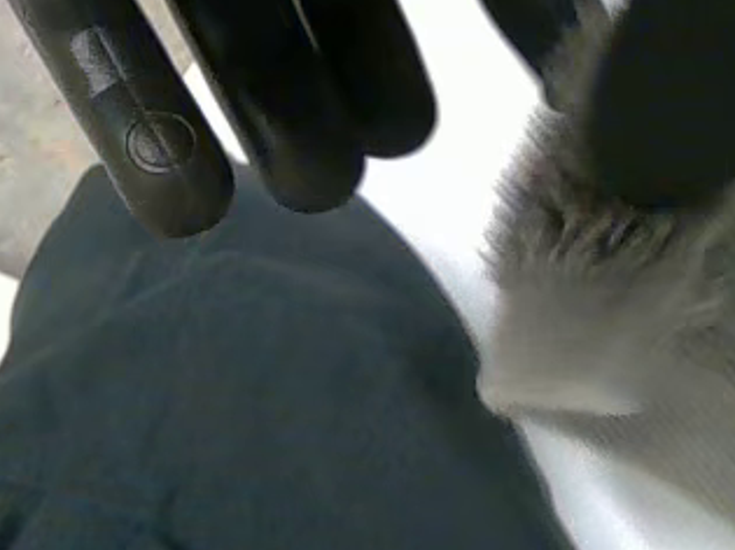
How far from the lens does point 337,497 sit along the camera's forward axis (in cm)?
19.3

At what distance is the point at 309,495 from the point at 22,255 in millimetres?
482

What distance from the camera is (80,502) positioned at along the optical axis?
0.236 metres

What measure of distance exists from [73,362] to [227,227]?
0.174 ft

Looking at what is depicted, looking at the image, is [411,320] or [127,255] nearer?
[411,320]

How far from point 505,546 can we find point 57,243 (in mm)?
259

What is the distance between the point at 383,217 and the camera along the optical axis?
0.285m

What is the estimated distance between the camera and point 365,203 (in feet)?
0.961

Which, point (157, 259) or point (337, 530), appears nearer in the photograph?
point (337, 530)

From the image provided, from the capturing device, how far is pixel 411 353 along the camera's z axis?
20.7 cm

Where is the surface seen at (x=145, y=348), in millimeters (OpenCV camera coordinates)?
(-55, 18, 233)

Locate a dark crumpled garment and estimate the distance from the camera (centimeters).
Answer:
(241,520), 20.5 centimeters

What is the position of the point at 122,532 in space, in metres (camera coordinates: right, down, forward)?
(-0.057, 0.061, 0.224)

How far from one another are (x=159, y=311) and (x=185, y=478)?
0.043m

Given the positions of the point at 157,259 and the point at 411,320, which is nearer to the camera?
the point at 411,320

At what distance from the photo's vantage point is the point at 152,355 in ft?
0.759

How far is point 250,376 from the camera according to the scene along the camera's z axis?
0.215 metres

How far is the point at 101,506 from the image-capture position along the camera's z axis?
23.1cm
